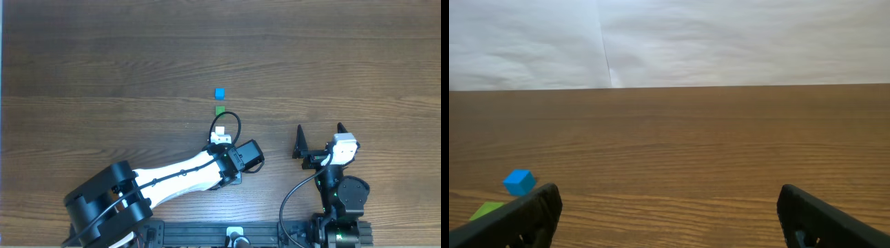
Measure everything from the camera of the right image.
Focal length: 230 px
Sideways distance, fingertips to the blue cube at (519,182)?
left: 21.6 centimeters
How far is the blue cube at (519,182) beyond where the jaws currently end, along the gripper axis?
16.6 centimeters
